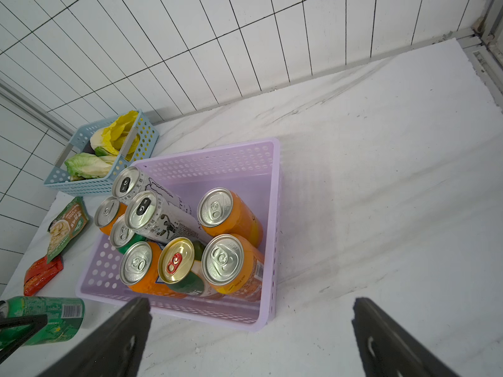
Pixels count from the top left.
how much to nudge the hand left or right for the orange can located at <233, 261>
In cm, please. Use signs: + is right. -2.2
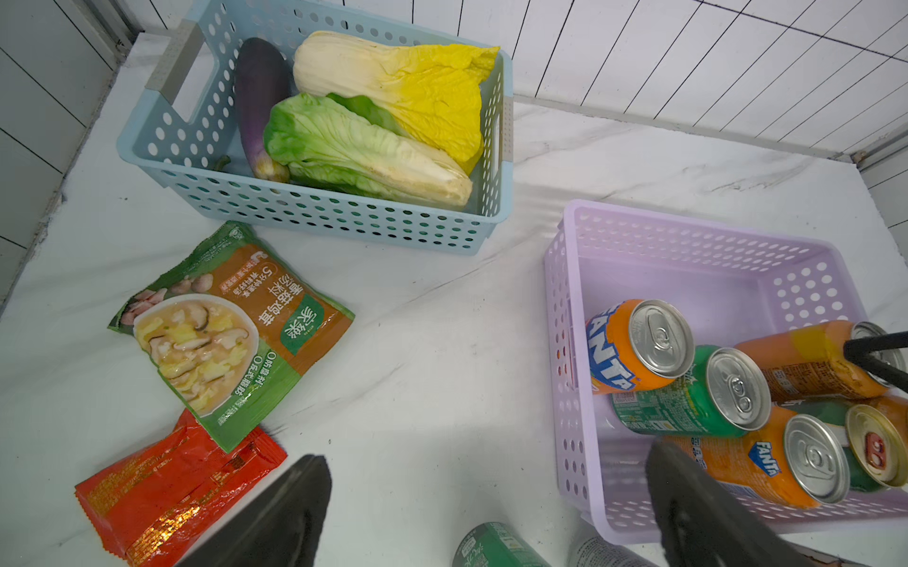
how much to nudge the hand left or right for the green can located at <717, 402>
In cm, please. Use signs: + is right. +17.2
